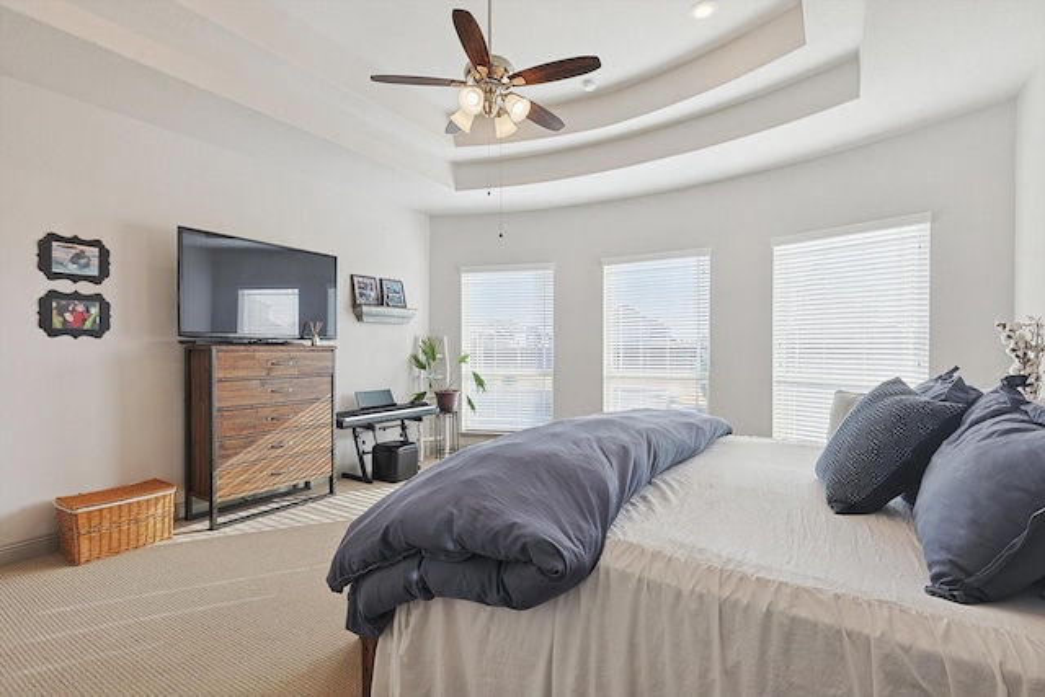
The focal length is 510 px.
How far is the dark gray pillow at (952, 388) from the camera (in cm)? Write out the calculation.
Edges: (914, 388), (982, 393)
Real span: about 22.9 cm
Apparent span = sqrt((982 - 914)^2 + (393 - 388)^2) = 68 px
Distance = focal length * real span / apparent span = 510 * 22.9 / 68 = 171.8 cm
